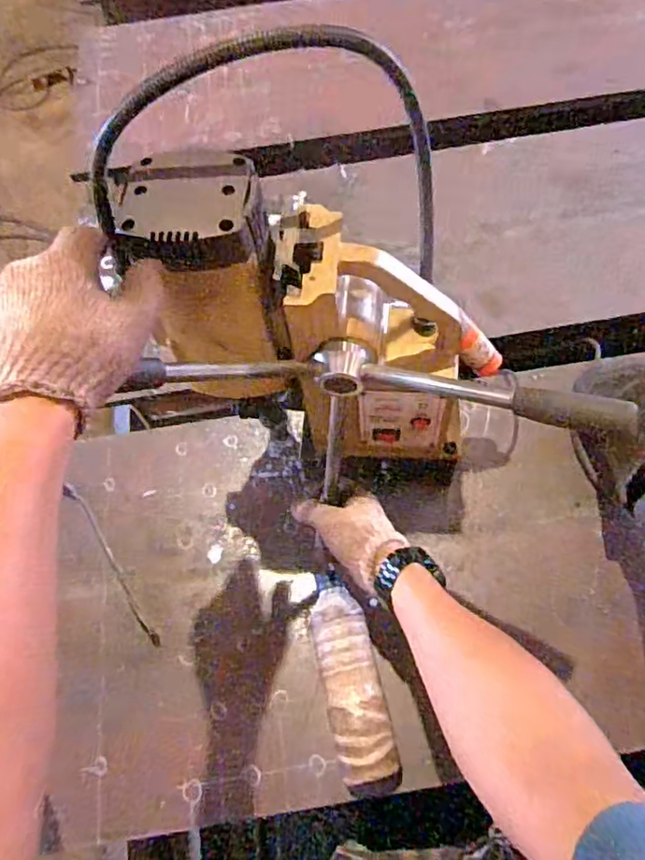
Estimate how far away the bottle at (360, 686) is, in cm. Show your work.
Edge pixels: (323, 575), (376, 795)
True size ≈ 25.2 cm
Apparent size = sqrt((376 - 323)^2 + (795 - 575)^2) = 226 px
Focal length ≈ 600 px
Depth = focal length * true size / apparent size = 600 * 25.2 / 226 = 66.9 cm
